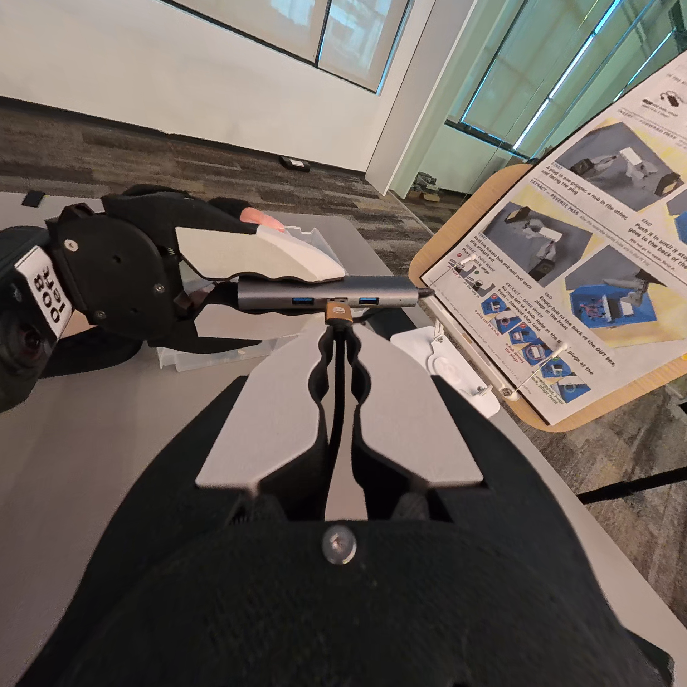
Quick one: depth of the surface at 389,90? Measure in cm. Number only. 282.2
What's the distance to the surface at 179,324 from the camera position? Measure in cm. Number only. 17.9
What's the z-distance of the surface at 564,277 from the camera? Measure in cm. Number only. 37.4
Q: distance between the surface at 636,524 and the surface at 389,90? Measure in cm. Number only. 382.5
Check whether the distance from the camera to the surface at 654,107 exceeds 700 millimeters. No
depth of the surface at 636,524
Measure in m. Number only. 1.512
